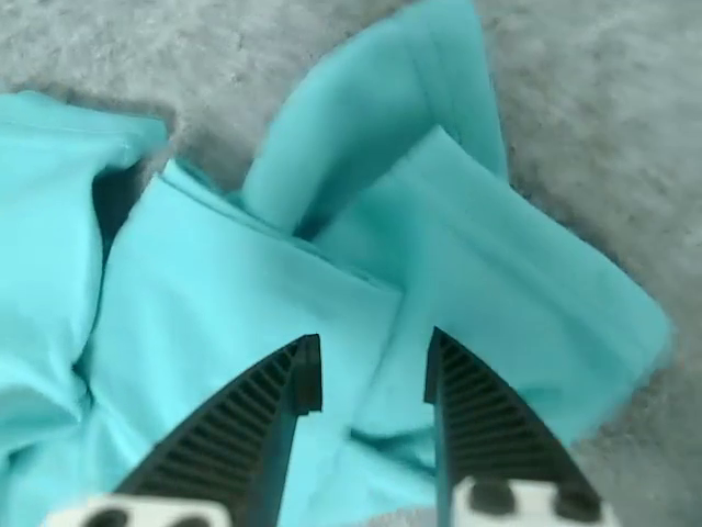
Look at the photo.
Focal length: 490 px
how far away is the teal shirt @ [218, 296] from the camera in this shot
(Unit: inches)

5.7 in

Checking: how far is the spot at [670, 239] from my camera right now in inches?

5.5 in

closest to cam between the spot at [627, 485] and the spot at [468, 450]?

the spot at [468, 450]

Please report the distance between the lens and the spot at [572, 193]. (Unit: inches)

5.7 in

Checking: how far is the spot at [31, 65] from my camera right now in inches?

6.9 in

